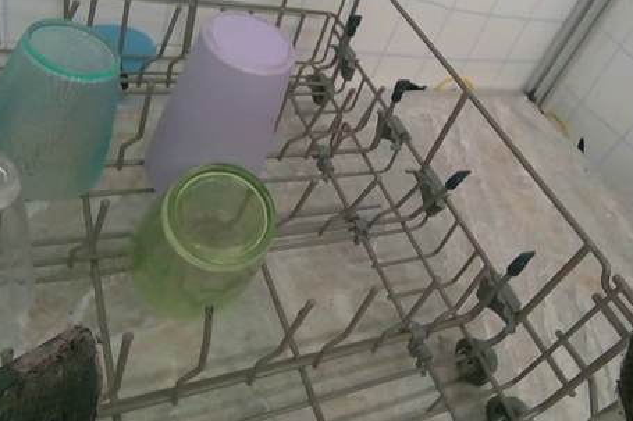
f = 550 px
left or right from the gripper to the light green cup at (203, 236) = Left
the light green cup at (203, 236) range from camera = 298 mm
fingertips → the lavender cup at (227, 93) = 259 mm
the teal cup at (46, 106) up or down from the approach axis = Down
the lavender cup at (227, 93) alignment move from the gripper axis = Left: 79 mm and down: 39 mm
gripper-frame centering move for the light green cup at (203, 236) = Left: 85 mm and down: 98 mm
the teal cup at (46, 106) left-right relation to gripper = Left
